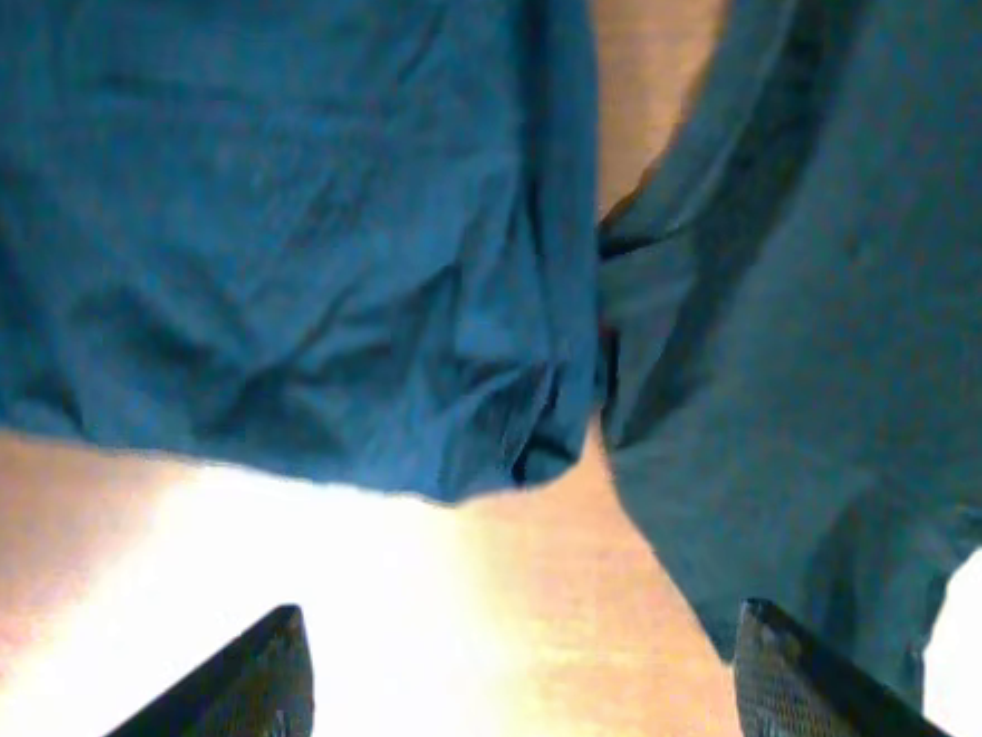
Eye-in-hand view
(1) Tell me how far into the scene the black T-shirt at (974, 271) sits, measured from the camera. Give it in cm. Return JSON.
Solution: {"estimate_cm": 28.8}
(2) Operator question: is the black T-shirt at (974, 271) on the right of the gripper? Return JSON.
Solution: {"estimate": true}
